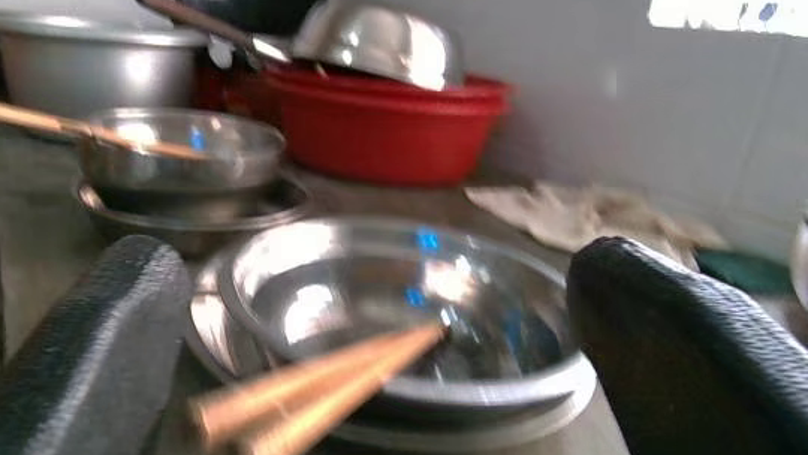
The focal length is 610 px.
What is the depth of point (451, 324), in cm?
31.0
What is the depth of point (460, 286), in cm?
31.4
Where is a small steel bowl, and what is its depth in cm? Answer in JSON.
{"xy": [397, 45], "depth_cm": 62.8}
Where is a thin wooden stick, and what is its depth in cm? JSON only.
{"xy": [274, 446], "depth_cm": 12.9}
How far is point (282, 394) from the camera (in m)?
0.151
